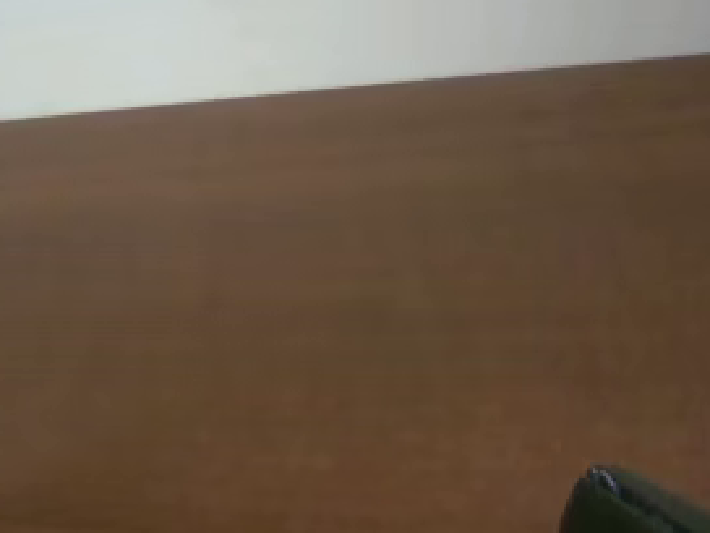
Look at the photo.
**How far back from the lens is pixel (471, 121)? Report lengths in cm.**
Approximately 57 cm.

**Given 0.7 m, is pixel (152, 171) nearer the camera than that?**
yes

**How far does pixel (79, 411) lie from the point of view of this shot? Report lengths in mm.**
363 mm or so.

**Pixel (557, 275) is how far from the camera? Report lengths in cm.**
About 43 cm.

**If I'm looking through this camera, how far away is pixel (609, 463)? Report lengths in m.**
The depth is 0.33 m.

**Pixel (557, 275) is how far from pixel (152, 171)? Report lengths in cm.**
Approximately 26 cm.

